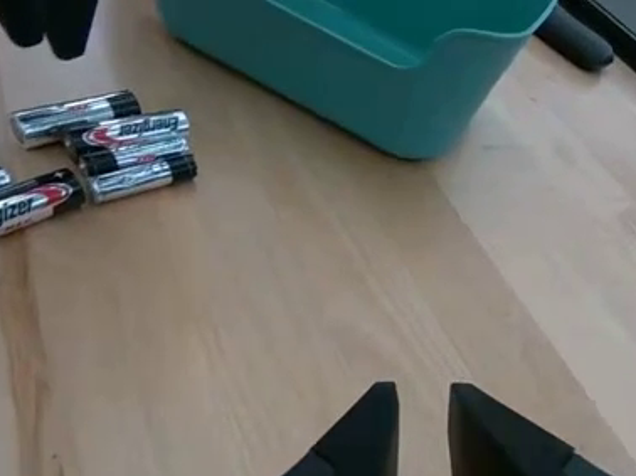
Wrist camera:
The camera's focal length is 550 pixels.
the dark battery at x=165, y=125 lateral side vs the fingertips - left
tool-frame move to the silvery battery at x=174, y=169 - left: 0.093m / up: 0.030m / forward: 0.133m
Cam view up-or-down from the tool axis for the teal bin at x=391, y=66 - up
